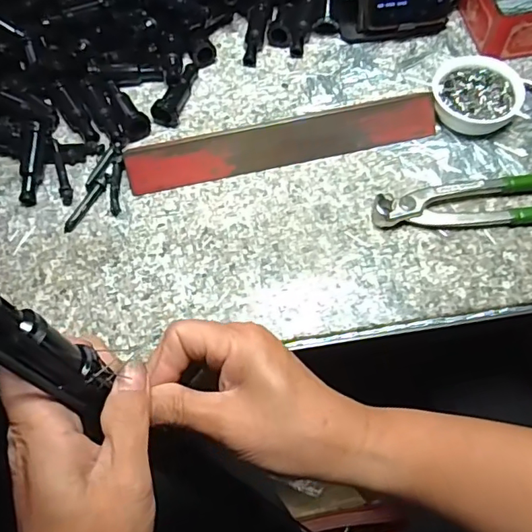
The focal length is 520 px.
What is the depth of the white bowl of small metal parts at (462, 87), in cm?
44.5
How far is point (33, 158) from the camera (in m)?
0.426
